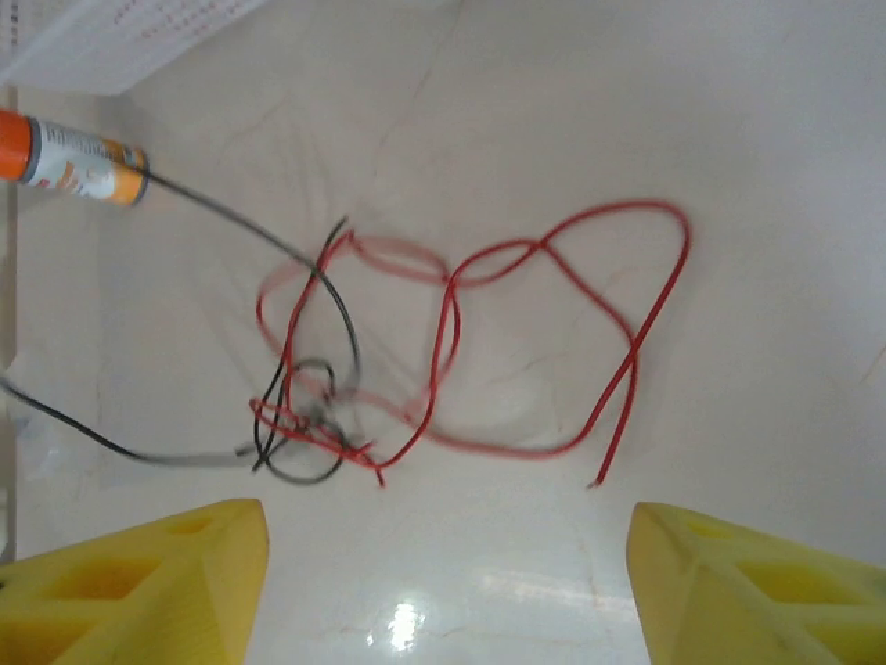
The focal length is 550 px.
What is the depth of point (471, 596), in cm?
28.9
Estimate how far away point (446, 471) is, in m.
0.300
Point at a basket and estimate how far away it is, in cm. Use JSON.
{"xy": [97, 47], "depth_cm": 38.5}
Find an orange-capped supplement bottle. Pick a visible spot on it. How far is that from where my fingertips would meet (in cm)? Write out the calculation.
Where the fingertips would meet: pixel (448, 527), depth ≈ 9.4 cm
Orange-capped supplement bottle: pixel (50, 155), depth ≈ 41.6 cm
Forward = object depth - fingertip depth = 41.6 - 9.4 = 32.2 cm
Right of the fingertips ≈ -30.2 cm
Down from the fingertips ≈ -17.0 cm
Straight-line distance = √(forward² + right² + down²) = √(32.2² + (-30.2)² + (-17.0)²) = 47.3 cm
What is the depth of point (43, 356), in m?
0.588
